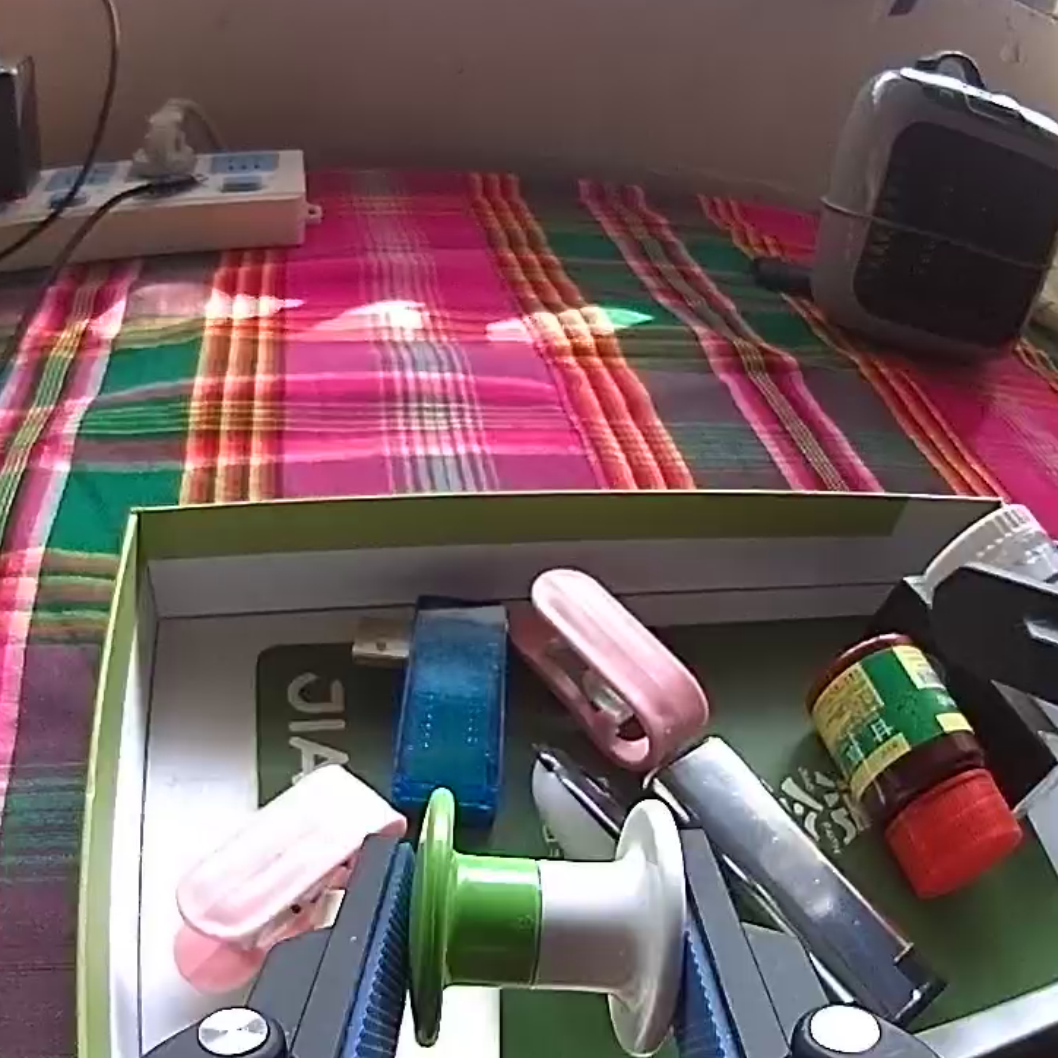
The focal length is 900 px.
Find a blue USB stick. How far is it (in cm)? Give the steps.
Location: (449, 706)
Edge pixels: (400, 708), (506, 719)
Span in pixels = √((506 − 400)² + (719 − 708)²) = 107 px
Actual span ≈ 2.2 cm
Depth = focal length × actual span ÷ span in pixels = 900 × 2.2 ÷ 107 = 18.5 cm
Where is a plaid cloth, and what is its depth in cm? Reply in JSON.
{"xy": [382, 366], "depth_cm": 30.3}
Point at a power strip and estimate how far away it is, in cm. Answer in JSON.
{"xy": [60, 225], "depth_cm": 33.2}
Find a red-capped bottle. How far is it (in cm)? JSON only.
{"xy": [912, 760], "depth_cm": 17.9}
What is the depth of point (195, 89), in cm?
43.6
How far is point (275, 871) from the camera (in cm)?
14.5
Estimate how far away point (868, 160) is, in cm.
33.7
